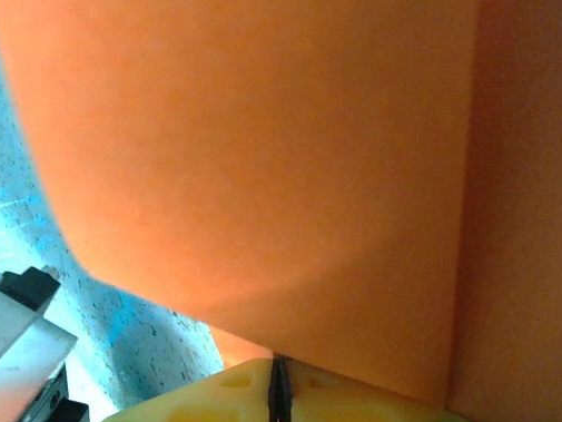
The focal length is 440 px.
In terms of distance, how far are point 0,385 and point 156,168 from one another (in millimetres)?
55

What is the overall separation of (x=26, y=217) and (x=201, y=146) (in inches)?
6.27

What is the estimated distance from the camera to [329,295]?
0.08 meters

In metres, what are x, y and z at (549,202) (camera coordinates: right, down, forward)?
(0.031, -0.001, 0.050)

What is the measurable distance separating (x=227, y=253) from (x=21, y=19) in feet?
0.37

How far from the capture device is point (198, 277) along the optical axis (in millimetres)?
106

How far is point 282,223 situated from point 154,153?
1.70 inches

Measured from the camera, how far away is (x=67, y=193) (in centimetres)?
15.8

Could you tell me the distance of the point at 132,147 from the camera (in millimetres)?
112

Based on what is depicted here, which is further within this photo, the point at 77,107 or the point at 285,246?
the point at 77,107

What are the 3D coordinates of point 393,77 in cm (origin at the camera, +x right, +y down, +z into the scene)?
(1.5, -1.8, 5.9)

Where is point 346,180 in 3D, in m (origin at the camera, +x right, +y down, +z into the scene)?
(0.010, -0.005, 0.068)

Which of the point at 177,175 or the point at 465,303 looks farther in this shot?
the point at 177,175

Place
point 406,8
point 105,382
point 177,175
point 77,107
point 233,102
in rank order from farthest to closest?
point 105,382, point 77,107, point 177,175, point 233,102, point 406,8

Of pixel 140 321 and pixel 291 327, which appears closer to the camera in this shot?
pixel 291 327

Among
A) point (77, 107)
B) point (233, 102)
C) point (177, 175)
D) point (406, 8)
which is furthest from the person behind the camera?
point (77, 107)

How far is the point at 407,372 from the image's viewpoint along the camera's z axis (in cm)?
7.1

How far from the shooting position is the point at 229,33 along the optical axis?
0.08m

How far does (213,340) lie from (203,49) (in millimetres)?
71

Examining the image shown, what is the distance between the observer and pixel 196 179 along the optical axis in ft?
0.31

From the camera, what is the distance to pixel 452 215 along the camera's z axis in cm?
6.0

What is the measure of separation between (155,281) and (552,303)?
10.0cm

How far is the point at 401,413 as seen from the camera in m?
0.07
